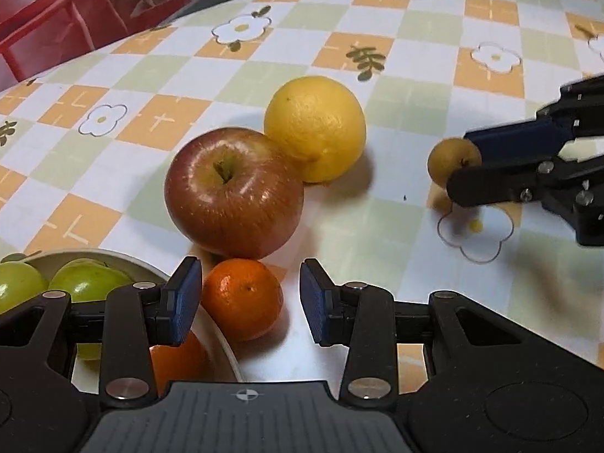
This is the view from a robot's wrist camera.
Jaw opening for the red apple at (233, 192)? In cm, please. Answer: About 6.3 centimeters
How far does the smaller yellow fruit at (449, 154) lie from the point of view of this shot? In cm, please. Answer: About 17.4 centimeters
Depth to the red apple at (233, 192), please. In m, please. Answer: About 0.174 meters
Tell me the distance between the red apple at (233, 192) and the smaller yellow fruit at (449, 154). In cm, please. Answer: About 10.1 centimeters
